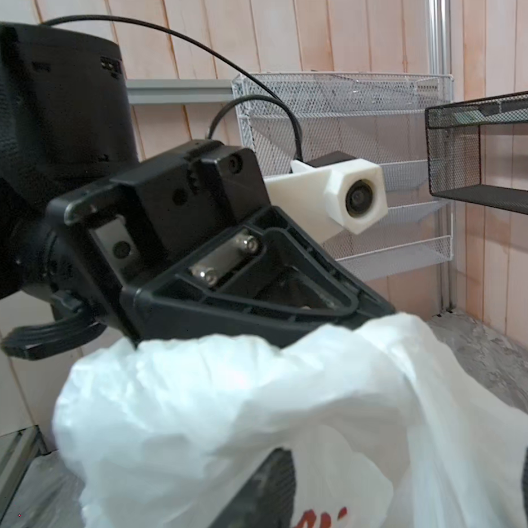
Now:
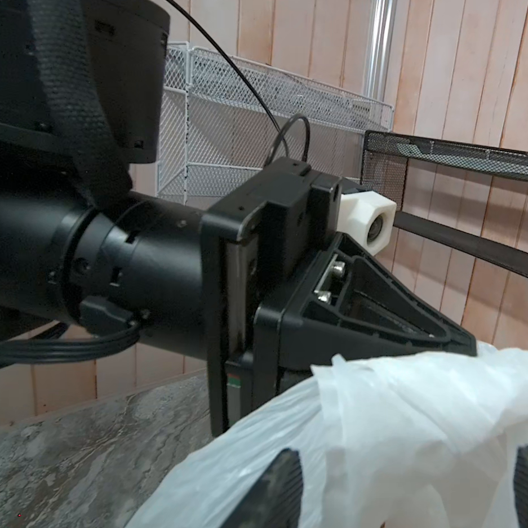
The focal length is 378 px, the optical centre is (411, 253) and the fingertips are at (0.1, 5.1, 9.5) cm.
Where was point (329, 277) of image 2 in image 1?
[233, 253]
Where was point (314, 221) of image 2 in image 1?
[218, 197]
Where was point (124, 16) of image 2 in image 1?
[61, 52]
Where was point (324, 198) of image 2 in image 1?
[215, 171]
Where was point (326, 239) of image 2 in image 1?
[240, 214]
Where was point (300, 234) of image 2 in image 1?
[193, 212]
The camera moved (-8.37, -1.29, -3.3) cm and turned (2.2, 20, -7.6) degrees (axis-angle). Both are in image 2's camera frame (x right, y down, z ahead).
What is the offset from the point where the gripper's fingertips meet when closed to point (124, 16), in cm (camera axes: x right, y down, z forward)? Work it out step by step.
In image 1: (61, 52)
Lens distortion: small
With the camera's turn undone = (61, 52) rotated by (-2.2, -20, 7.6) degrees = (-244, -114)
Disparity in x = -244 − 124 = -368 px
Pixels from centre = -244 − 411 = -655 px
Depth = (focal length × move right − pixels from centre × move ahead) / disparity = (378 × (-8.37) − (-655) × (-3.3)) / (-368) = (-3163.86 − 2161.5) / (-368) = -5325.36 / (-368) = 14.5 cm
Right of the camera ≈ -11.0 cm
Down from the camera ≈ -8.5 cm
Offset = (right, down, depth) − fingertips = (-11.0, -8.5, 14.5) − (0.1, 5.1, 9.5) = (-11.1, -13.6, 5.0) cm
If I closed now, would that point be between the fingertips? no
